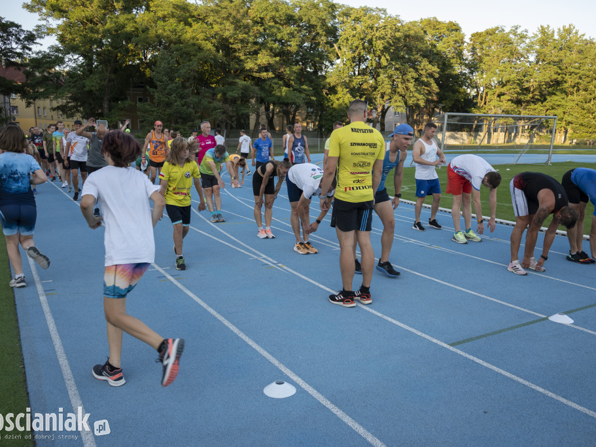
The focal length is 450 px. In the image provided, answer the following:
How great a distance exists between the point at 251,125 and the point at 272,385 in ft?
197

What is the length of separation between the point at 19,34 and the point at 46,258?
43.5 m

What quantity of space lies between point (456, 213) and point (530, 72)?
57650mm

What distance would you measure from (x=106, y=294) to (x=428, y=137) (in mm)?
7362

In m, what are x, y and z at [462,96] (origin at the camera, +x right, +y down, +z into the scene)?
(21.38, -16.51, 58.71)

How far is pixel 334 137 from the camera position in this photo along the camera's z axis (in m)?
4.81

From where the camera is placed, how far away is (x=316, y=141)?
4248 centimetres

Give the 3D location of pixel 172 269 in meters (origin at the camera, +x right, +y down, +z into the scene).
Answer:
(-1.81, 0.66, 6.57)

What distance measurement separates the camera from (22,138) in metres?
5.46

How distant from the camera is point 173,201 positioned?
666 centimetres

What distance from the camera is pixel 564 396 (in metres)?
3.41

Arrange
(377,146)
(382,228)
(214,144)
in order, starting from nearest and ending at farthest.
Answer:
1. (377,146)
2. (382,228)
3. (214,144)

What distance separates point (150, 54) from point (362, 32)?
70.8 ft

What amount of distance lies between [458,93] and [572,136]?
15.1 meters

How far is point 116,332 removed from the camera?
3.44 m

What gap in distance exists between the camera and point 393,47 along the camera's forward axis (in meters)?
47.4

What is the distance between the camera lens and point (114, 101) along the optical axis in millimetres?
48238

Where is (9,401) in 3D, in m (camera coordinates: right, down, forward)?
(-2.04, 1.26, 3.25)

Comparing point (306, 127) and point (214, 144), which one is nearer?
point (214, 144)

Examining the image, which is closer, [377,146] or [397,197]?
[377,146]

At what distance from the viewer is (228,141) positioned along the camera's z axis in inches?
1656

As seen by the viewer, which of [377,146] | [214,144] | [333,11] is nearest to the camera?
[377,146]

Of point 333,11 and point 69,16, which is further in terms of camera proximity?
point 333,11
